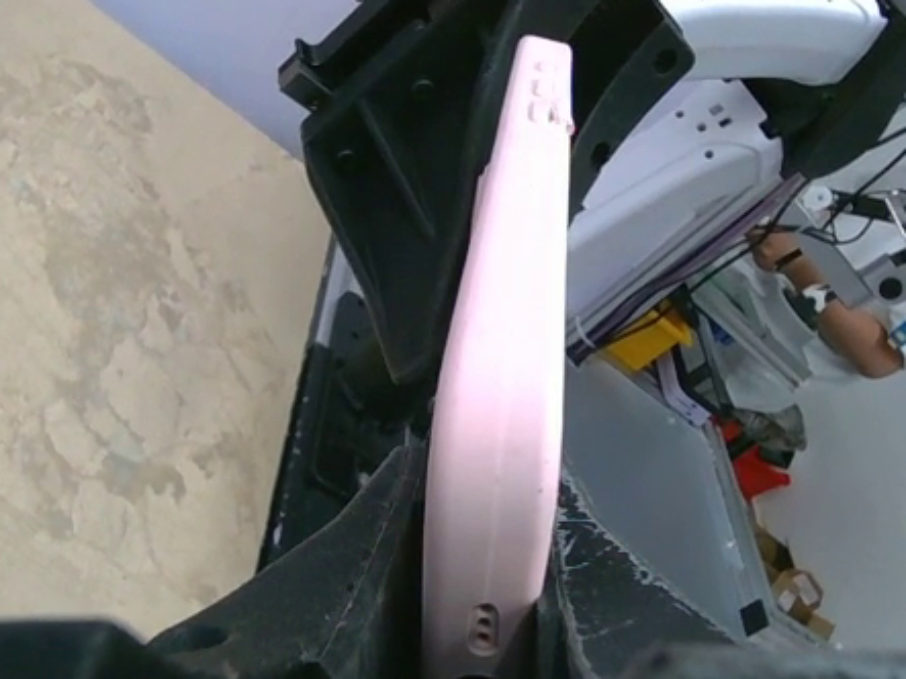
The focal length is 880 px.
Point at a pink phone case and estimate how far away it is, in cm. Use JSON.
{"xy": [497, 393], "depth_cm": 8.6}
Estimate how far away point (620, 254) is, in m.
0.563
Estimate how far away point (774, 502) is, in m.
3.003
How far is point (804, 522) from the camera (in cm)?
290.8
